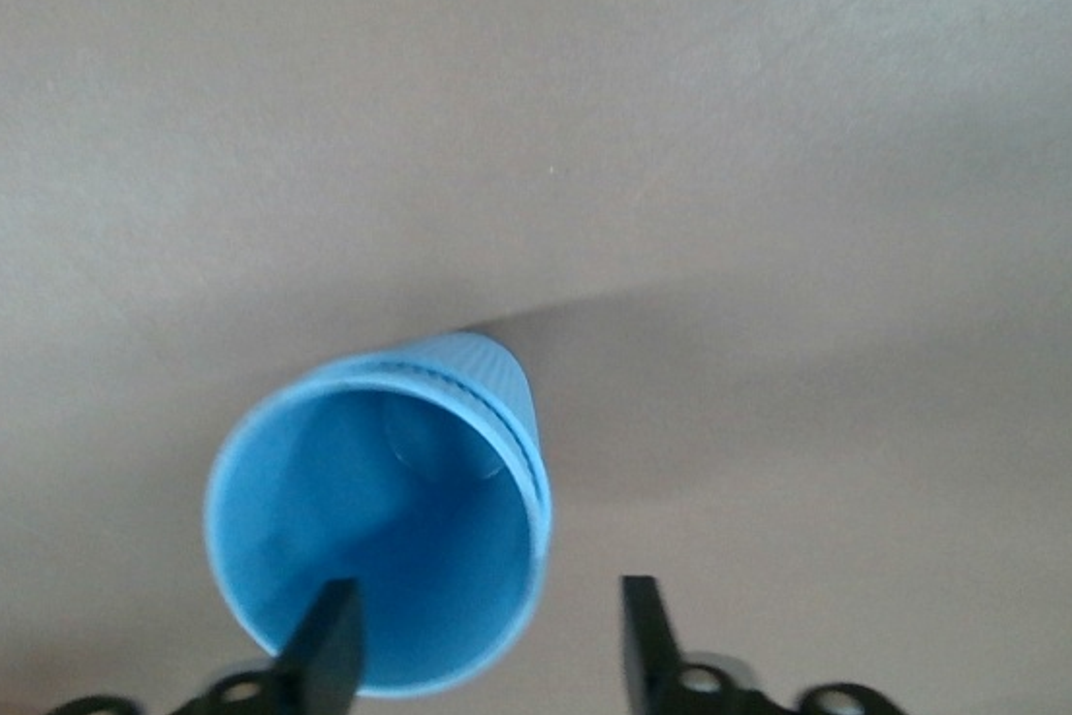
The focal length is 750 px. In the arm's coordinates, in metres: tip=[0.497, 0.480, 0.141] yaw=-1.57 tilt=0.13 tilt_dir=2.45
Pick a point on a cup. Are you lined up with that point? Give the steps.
Cup: at (390, 471)
Spot straight below the gripper: (538, 412)
Error right in the picture ≈ -0.054 m
Error up in the picture ≈ -0.016 m
Picture right, in the arm's axes = (cos(yaw), sin(yaw)) = (cos(-1.57), sin(-1.57)) = (0.001, -1.000)
Picture up, in the arm's axes = (-sin(yaw), cos(yaw)) = (1.000, 0.001)
Move = error right × picture right + error up × picture up = -0.054 × (0.001, -1.000) + (-0.016) × (1.000, 0.001) = (-0.016, 0.054) m
Target = tip + move = (0.497, 0.480) + (-0.016, 0.054) = (0.481, 0.534) m
Length of the move = √((-0.016)² + 0.054²) = 0.056 m
Lined up (within 0.02 m)? 0.056 ≥ 0.02, so no
